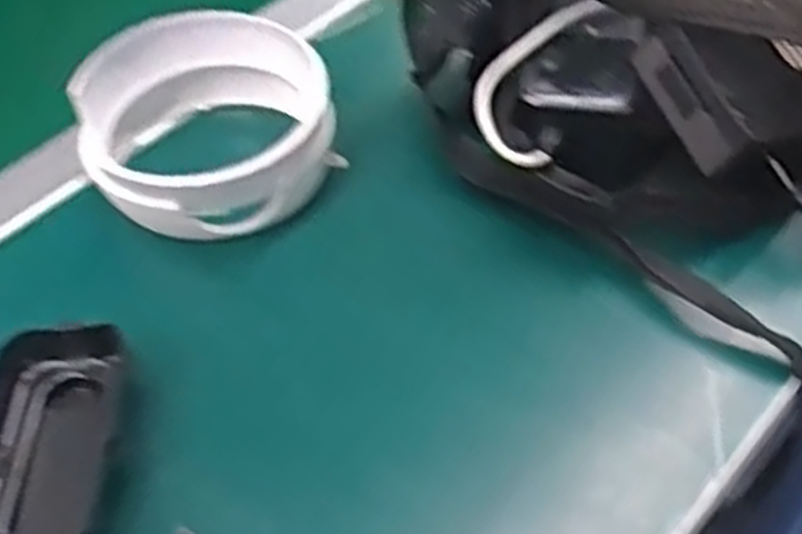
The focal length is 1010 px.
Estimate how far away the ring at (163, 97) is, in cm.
49.3
